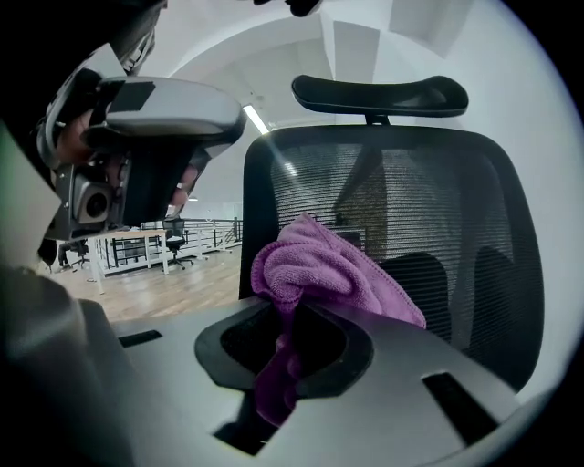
the surface at [378, 219] distance to camera:
0.159m
more distant: the surface at [263, 163] or the surface at [333, 313]:
the surface at [263, 163]
est. distance the surface at [263, 163] to the surface at [378, 219]:
0.186m
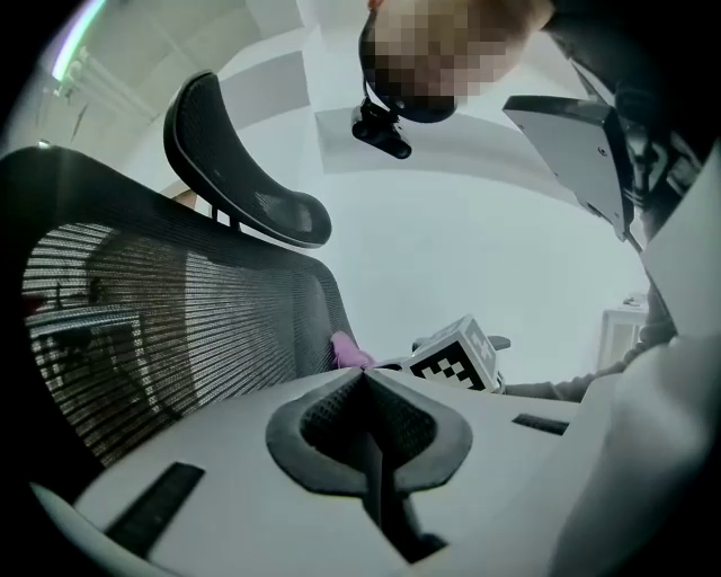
the surface at [245, 242] distance to camera:
0.196m
est. distance the surface at [444, 219] to the surface at [389, 408]:
0.590m
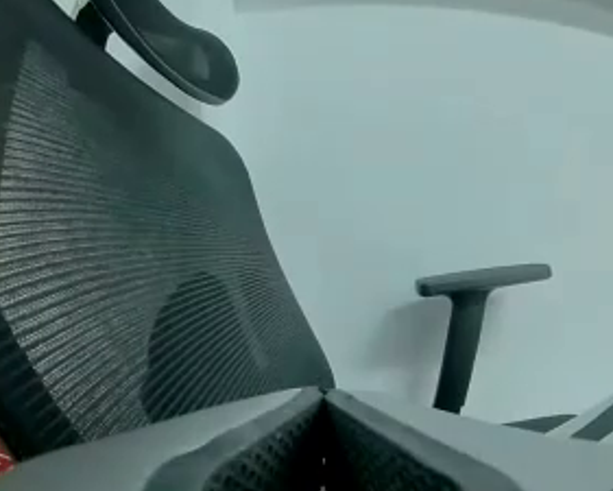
the surface at [190, 446] distance to camera:
0.070m
est. distance the surface at [450, 225] to the surface at [561, 310]:
0.309m
